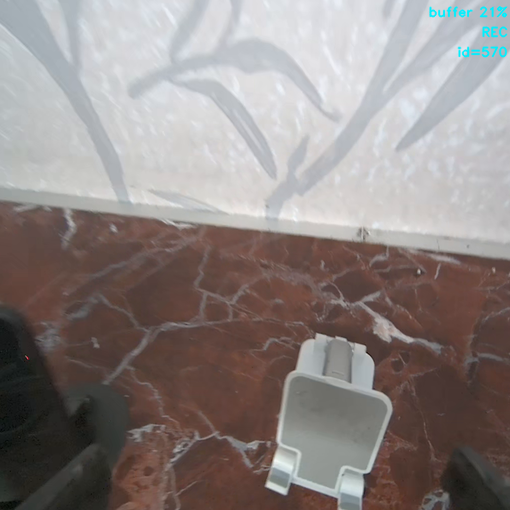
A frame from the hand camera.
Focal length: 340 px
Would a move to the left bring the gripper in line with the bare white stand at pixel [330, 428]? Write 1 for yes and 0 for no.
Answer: 0
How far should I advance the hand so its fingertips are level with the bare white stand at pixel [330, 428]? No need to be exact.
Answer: Close to 9 cm.
